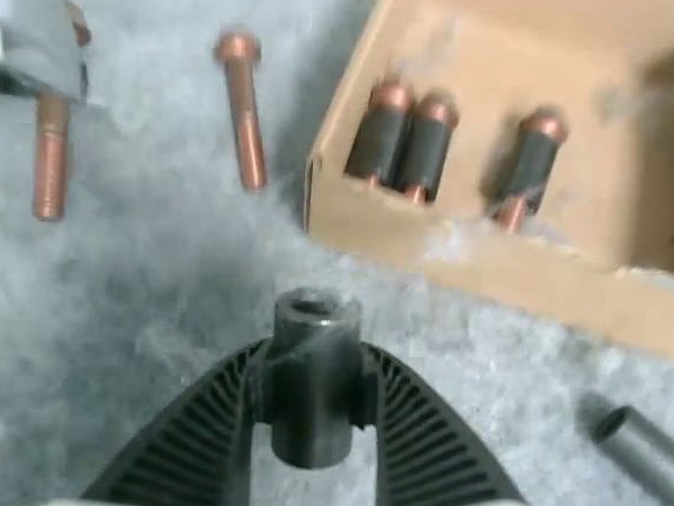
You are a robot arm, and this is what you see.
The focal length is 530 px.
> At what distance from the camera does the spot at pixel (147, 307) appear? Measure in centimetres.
19 centimetres
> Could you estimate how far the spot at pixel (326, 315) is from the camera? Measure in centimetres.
11 centimetres
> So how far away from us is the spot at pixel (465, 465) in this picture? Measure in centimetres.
9 centimetres
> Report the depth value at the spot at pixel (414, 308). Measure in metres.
0.20 metres
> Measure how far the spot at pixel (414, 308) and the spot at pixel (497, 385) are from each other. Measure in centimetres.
4 centimetres
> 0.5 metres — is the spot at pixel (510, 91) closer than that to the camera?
yes
